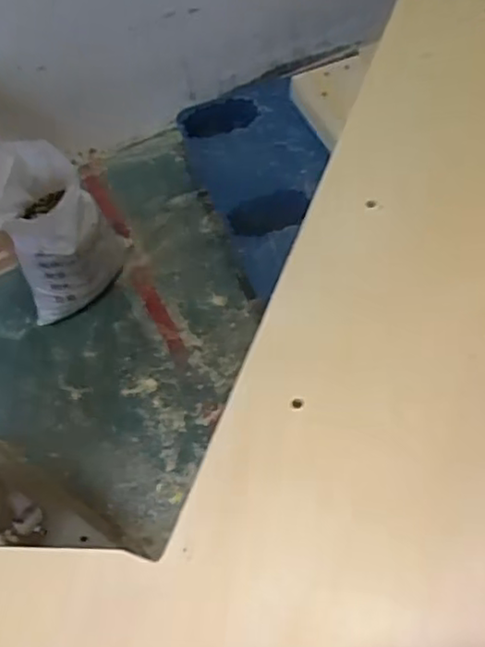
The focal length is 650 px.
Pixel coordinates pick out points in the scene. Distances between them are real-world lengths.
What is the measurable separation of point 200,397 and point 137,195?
71.0 cm

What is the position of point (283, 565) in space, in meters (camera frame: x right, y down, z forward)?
(0.026, 0.158, 0.405)

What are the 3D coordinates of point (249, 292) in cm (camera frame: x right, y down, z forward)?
(1.5, -7.1, 176.1)

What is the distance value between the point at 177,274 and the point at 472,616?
153.1 centimetres

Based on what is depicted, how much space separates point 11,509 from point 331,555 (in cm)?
106.2

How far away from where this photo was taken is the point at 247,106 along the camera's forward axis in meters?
1.96

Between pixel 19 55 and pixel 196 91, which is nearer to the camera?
pixel 19 55

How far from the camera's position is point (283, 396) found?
1.531 ft

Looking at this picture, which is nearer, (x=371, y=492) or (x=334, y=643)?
(x=334, y=643)

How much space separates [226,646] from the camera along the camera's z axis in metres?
0.38

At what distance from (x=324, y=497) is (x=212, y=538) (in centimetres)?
8.0

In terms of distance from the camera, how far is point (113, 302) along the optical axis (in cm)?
180.1

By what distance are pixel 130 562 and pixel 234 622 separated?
0.08 meters

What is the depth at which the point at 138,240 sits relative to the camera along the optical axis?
6.255ft

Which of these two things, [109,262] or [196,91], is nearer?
[109,262]

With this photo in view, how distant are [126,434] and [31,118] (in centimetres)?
107.1

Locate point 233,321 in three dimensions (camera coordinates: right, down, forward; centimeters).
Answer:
(-2.9, 0.5, 171.8)

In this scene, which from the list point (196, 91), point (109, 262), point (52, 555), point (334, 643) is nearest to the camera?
point (334, 643)

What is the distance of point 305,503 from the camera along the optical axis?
42.5 cm

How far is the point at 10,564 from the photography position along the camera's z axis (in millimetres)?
424

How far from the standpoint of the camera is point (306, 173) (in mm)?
1812

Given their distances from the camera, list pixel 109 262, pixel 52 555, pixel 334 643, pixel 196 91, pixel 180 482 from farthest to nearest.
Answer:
pixel 196 91 > pixel 109 262 > pixel 180 482 > pixel 52 555 > pixel 334 643

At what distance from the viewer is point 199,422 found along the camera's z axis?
157.8 centimetres
